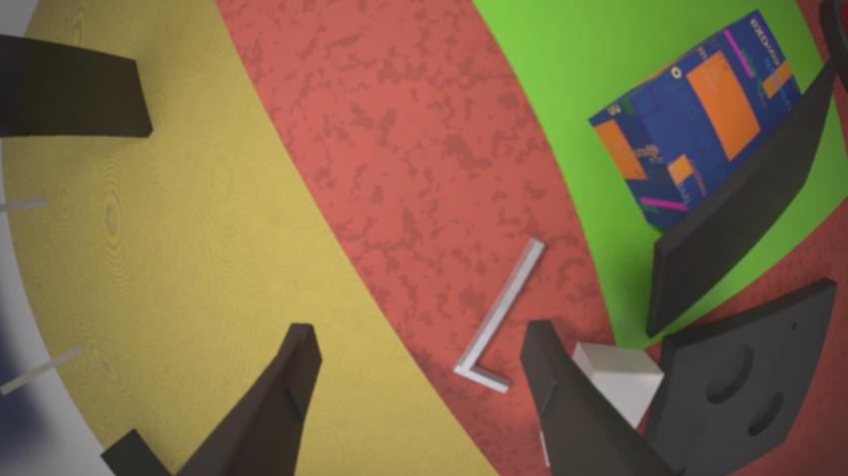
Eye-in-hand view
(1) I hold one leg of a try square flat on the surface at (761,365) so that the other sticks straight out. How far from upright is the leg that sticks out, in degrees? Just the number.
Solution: 0
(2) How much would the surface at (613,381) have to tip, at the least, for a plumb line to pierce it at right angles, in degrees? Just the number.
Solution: 0
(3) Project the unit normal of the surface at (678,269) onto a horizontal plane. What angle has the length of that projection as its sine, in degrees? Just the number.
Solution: 39
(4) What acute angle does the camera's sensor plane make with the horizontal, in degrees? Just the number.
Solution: 13
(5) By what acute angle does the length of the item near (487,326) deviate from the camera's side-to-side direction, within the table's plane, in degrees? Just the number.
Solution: 64
